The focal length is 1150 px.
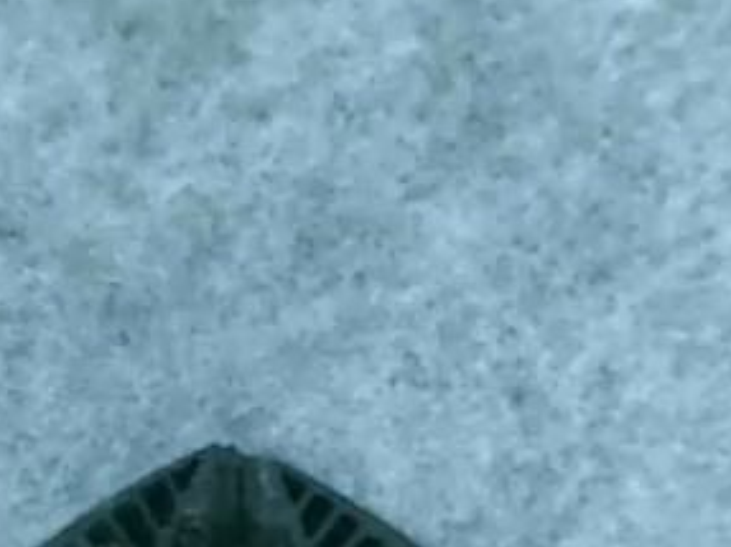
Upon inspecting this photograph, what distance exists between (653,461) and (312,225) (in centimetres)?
4.1

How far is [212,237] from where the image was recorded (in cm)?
11.6

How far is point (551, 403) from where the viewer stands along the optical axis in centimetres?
11.6

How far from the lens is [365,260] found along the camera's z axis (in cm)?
11.6

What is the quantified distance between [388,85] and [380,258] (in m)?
0.017

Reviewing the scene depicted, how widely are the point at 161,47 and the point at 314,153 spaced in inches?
0.74

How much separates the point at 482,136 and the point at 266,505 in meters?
0.042

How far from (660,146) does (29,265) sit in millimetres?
65

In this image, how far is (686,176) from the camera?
113 millimetres

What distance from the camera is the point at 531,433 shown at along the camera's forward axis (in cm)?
11.6

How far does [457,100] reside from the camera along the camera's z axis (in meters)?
0.113

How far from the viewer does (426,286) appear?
0.116 m

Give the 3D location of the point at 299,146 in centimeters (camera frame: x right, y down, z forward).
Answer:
(-0.7, -1.3, 11.5)

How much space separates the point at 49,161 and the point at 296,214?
0.086 feet

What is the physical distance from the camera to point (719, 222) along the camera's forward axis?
113 millimetres

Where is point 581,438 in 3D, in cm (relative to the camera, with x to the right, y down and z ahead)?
(2.2, 1.7, 11.6)

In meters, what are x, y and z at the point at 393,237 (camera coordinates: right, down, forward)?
(0.003, -0.004, 0.115)

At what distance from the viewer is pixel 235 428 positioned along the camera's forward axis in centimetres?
11.8
